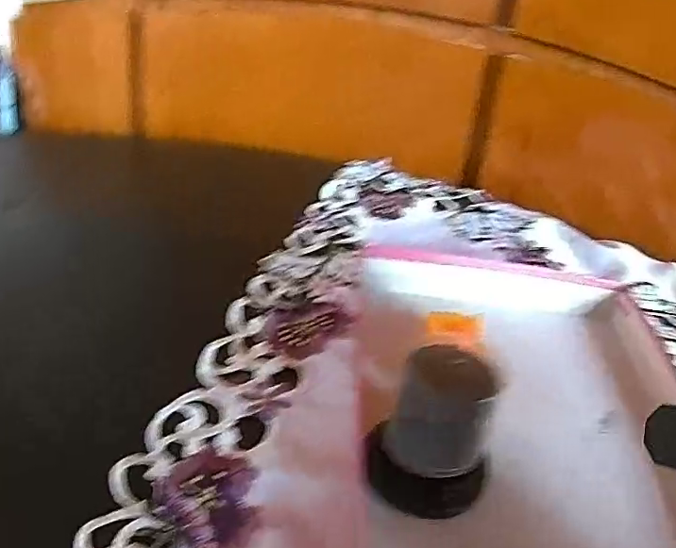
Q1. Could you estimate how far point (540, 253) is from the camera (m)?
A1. 0.462 meters

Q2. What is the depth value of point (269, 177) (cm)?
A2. 54.6 centimeters

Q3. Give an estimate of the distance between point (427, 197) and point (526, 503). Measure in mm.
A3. 328 millimeters

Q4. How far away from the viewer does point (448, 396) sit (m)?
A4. 0.211 meters

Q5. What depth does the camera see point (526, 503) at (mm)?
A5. 242 millimeters

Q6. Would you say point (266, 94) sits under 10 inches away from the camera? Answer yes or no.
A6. no

